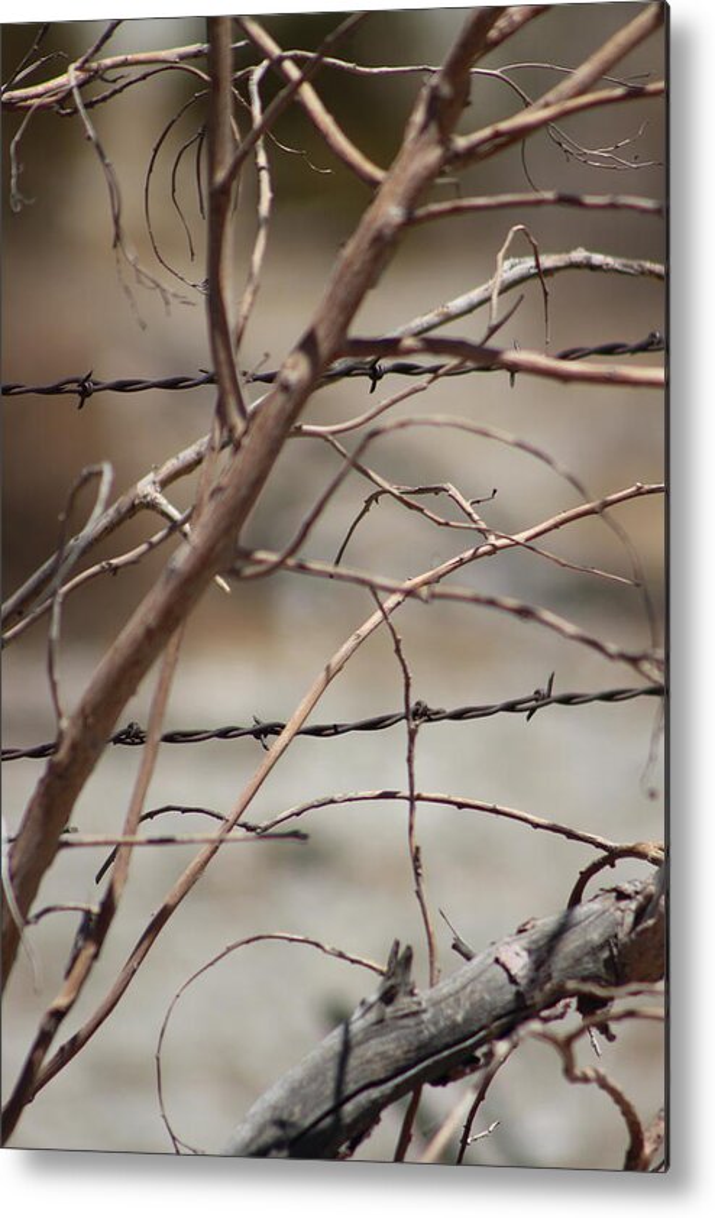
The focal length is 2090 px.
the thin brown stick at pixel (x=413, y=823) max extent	10.2 in
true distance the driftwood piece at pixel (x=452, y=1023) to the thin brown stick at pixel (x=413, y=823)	3.8 in
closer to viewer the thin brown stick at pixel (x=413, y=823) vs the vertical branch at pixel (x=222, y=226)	the vertical branch
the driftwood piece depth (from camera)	34.6 in
